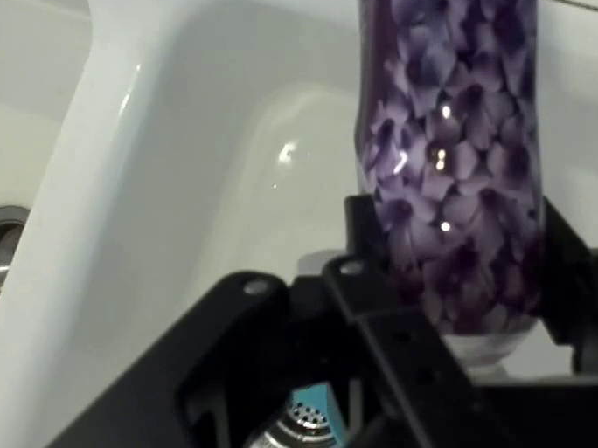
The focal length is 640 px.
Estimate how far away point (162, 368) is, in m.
0.097
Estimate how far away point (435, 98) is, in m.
0.144
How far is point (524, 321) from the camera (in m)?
0.145
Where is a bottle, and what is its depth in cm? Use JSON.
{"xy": [453, 58], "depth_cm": 14.3}
